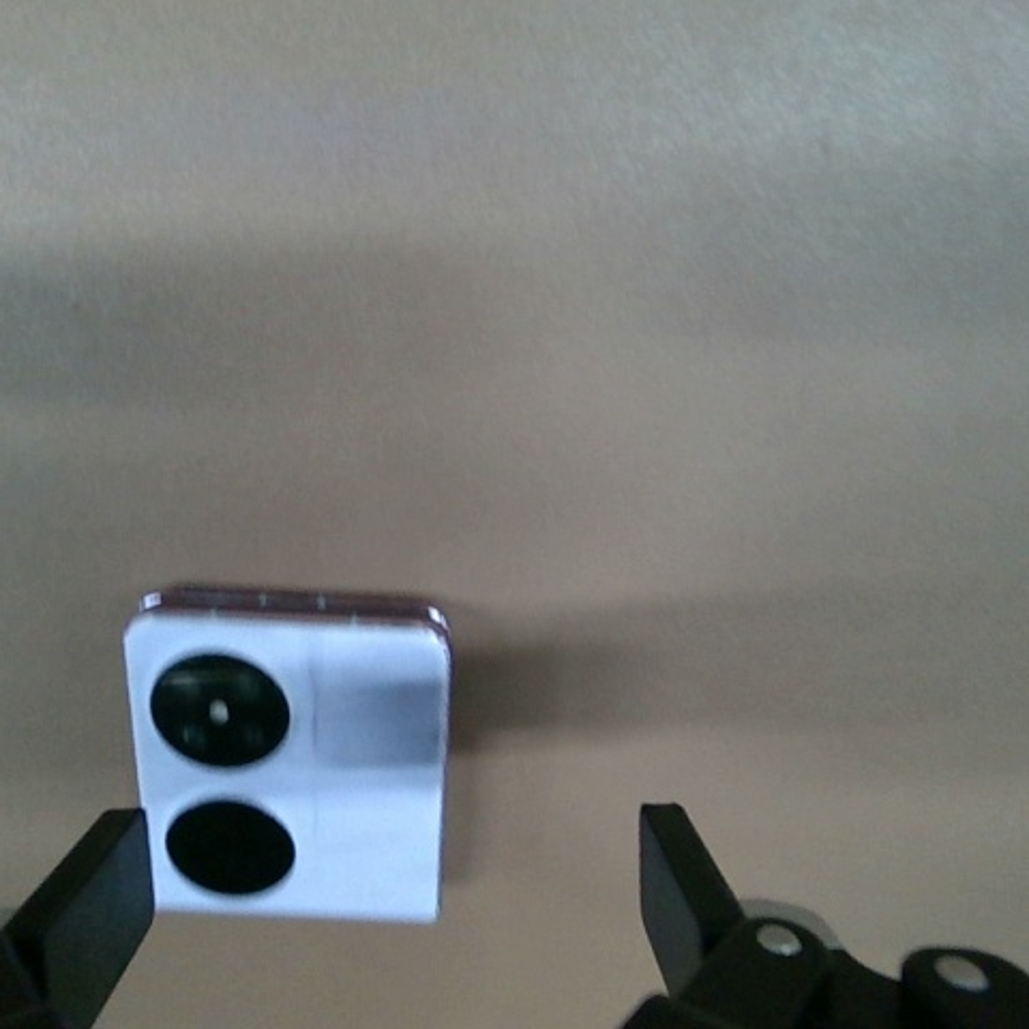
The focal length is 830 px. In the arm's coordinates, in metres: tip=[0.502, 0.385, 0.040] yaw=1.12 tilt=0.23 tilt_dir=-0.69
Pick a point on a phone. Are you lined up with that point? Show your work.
Phone: at (294, 762)
Where the gripper would land: (407, 747)
Error right in the image ≈ -0.025 m
Error up in the image ≈ -0.003 m
Image right, in the arm's axes = (cos(yaw), sin(yaw)) = (cos(1.12), sin(1.12)) = (0.436, 0.900)
Image up, in the arm's axes = (-sin(yaw), cos(yaw)) = (-0.900, 0.436)
Move = error right · image right + error up · image up = -0.025 · (0.436, 0.900) + (-0.003) · (-0.900, 0.436) = (-0.008, -0.024) m
Goal = tip + move = (0.502, 0.385) + (-0.008, -0.024) = (0.494, 0.361) m
Distance to move = √((-0.008)² + (-0.024)²) = 0.025 m
Lined up (within 0.02 m)? 0.025 ≥ 0.02, so no
